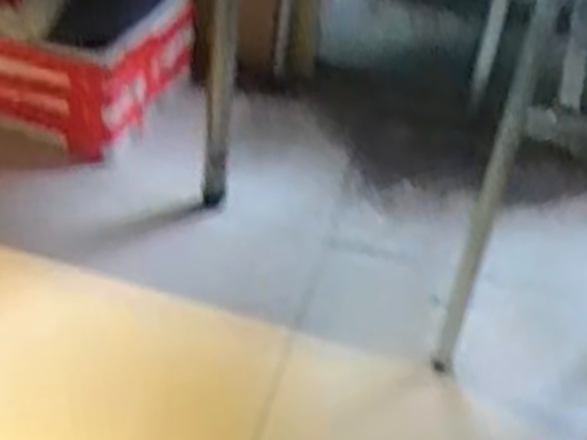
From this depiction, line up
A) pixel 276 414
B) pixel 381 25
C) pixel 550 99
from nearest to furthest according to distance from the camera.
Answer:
pixel 550 99 < pixel 276 414 < pixel 381 25

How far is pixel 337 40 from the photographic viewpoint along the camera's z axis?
7.630ft

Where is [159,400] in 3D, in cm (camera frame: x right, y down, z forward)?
(-24.8, 33.4, 191.3)

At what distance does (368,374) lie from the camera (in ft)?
5.997

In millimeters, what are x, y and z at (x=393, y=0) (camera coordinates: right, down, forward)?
(216, -474, 2226)

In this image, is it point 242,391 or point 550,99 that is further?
point 242,391

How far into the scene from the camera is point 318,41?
236.2 centimetres

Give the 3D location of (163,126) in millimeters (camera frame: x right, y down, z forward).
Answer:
(-258, -185, 2051)

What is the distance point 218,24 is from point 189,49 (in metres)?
0.221

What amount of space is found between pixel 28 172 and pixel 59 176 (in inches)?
2.37

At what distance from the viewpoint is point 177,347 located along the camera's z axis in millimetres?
1909

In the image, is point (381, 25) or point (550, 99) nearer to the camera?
point (550, 99)

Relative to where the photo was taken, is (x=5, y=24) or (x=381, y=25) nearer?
(x=5, y=24)

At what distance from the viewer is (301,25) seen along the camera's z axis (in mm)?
2350

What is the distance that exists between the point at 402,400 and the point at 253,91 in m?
0.949

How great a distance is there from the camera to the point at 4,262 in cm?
195.4

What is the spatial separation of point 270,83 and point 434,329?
767 mm

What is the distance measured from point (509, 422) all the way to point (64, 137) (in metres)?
1.020

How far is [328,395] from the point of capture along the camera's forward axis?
1839 millimetres

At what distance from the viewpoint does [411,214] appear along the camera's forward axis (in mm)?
2124

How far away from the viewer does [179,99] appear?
2087 millimetres

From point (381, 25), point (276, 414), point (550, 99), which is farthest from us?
point (381, 25)

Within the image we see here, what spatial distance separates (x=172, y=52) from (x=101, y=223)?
1.235ft
